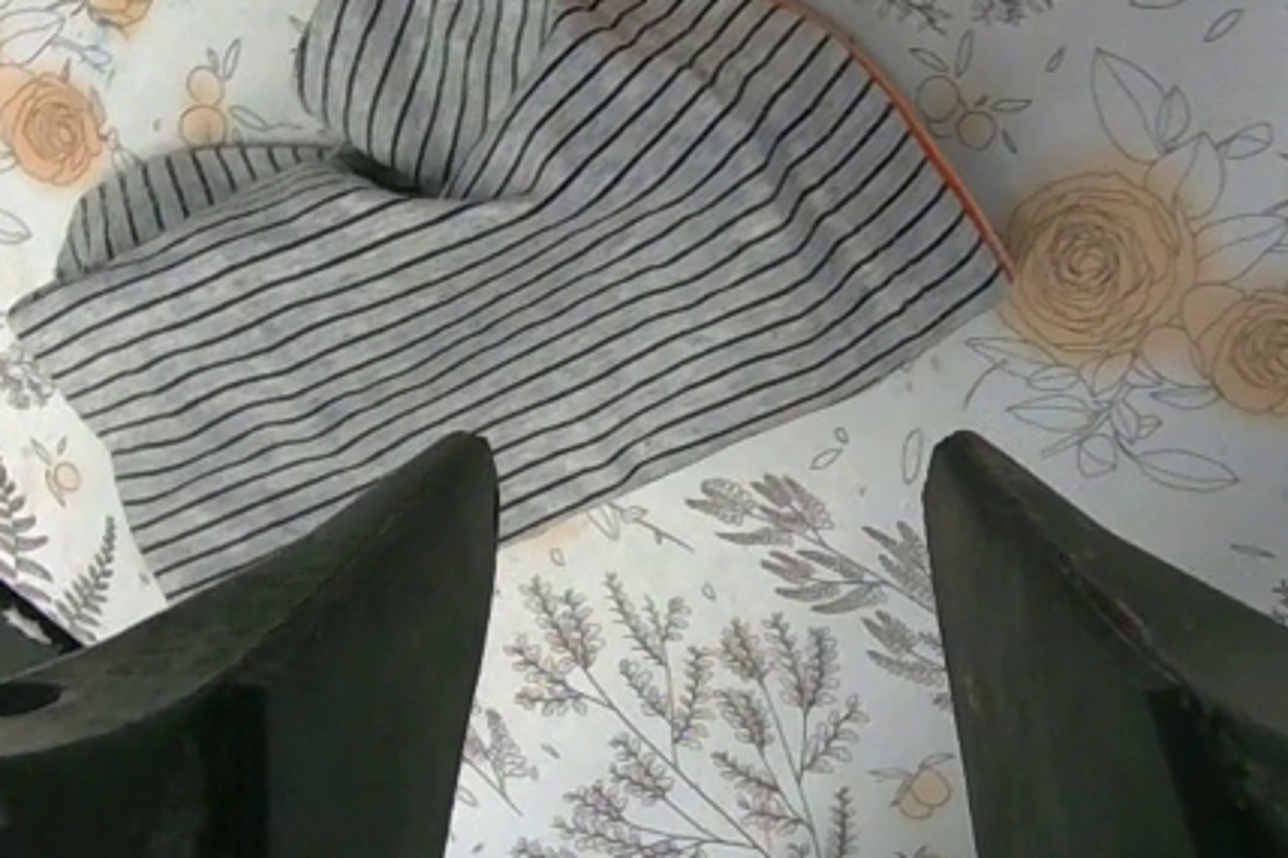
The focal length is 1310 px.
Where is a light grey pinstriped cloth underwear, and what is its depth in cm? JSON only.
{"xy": [621, 239], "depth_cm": 24.5}
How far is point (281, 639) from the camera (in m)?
0.09
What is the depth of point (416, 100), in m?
0.27
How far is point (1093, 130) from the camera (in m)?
0.27
